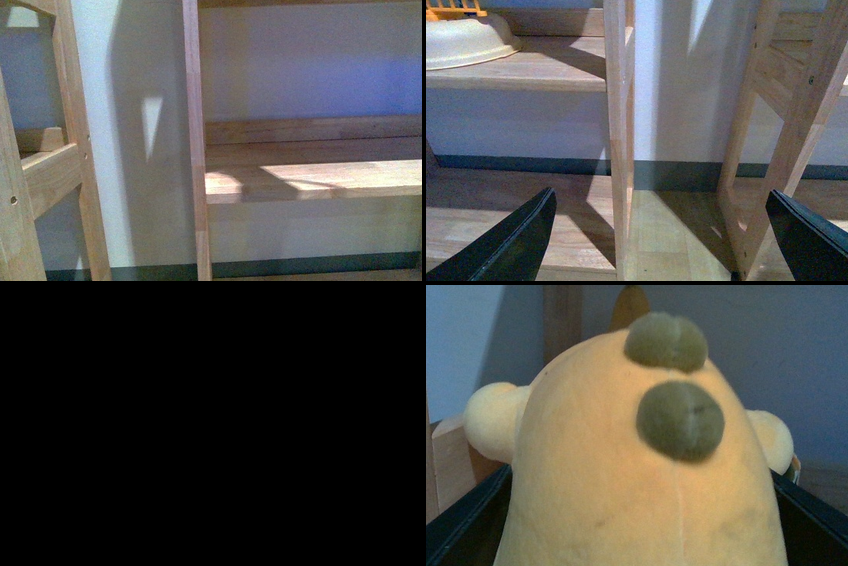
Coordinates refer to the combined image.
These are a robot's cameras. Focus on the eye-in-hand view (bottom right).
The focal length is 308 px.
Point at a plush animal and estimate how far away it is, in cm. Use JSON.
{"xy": [628, 481], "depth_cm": 6.5}
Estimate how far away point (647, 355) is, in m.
0.076
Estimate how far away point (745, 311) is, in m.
0.329
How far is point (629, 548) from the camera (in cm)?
6.1
